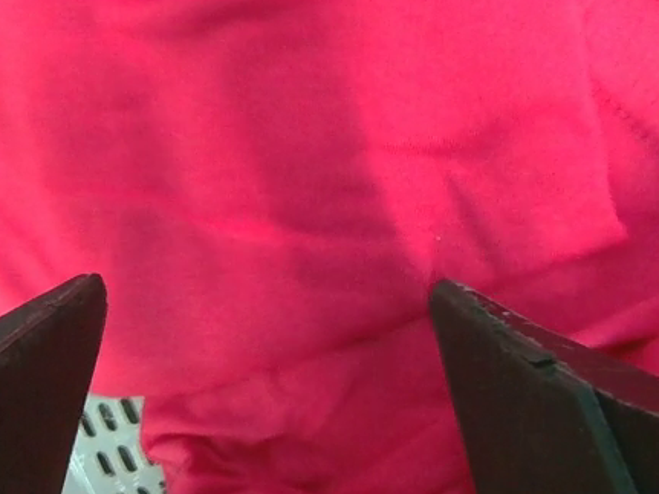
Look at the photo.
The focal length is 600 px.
The cloth located at column 271, row 86 lies at roughly 14.1 centimetres from the camera.
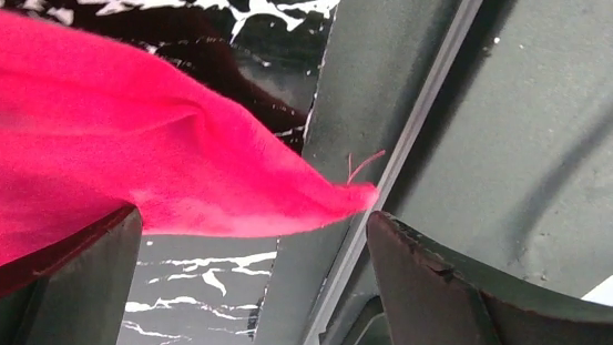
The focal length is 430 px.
The cloth located at column 42, row 125 lies at roughly 11.5 centimetres from the camera.
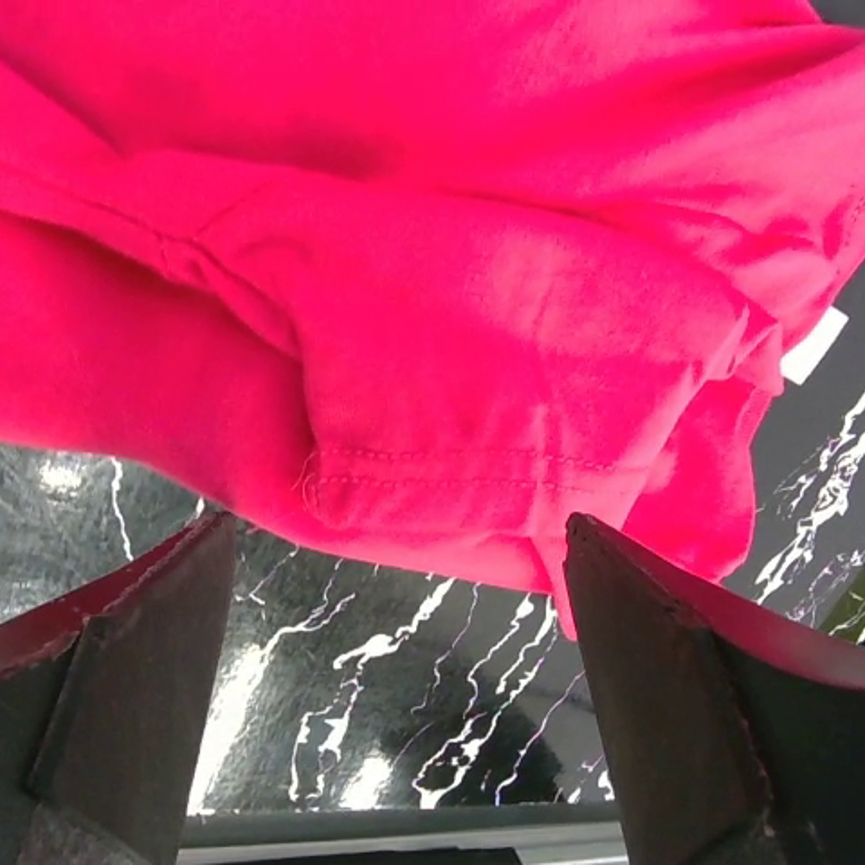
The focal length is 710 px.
The cloth located at column 422, row 278 lies at roughly 13.8 centimetres from the camera.
